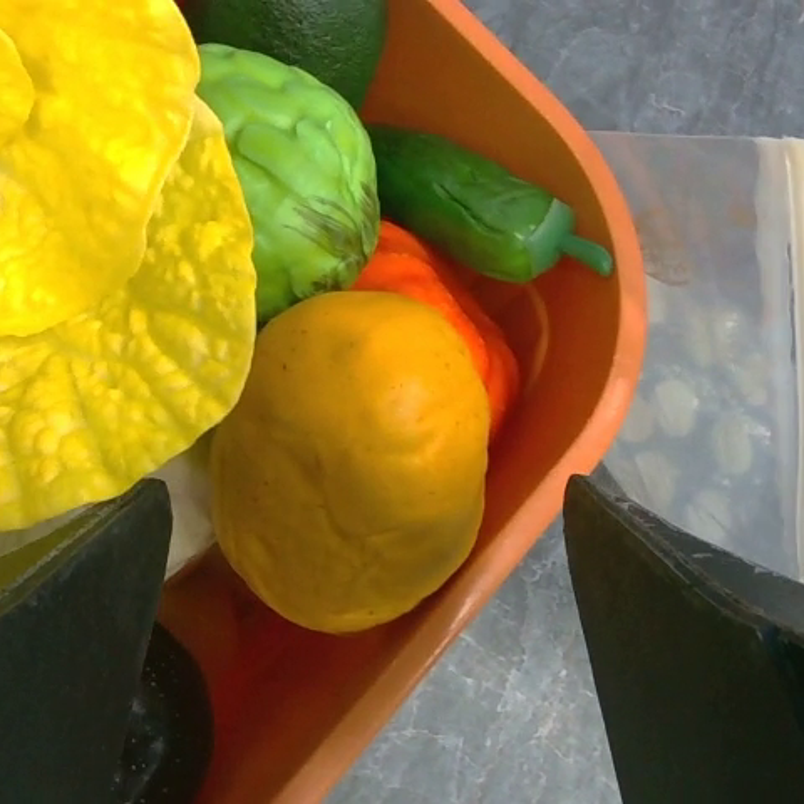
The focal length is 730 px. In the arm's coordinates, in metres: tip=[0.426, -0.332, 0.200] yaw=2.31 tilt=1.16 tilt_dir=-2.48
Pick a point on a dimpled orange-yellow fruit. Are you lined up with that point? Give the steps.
Dimpled orange-yellow fruit: pixel (354, 431)
Where the gripper would land, going straight down: (363, 494)
Offset right in the image ≈ -0.005 m
Offset up in the image ≈ 0.010 m
Image right, in the arm's axes = (cos(yaw), sin(yaw)) = (cos(2.31), sin(2.31)) = (-0.674, 0.739)
Image up, in the arm's axes = (-sin(yaw), cos(yaw)) = (-0.739, -0.674)
Move = offset right × image right + offset up × image up = -0.005 × (-0.674, 0.739) + 0.010 × (-0.739, -0.674) = (-0.004, -0.010) m
New position = tip + move = (0.426, -0.332) + (-0.004, -0.010) = (0.422, -0.342) m
Length of the move = √((-0.004)² + (-0.010)²) = 0.011 m
Lined up (within 0.02 m)? 0.011 < 0.02, so yes
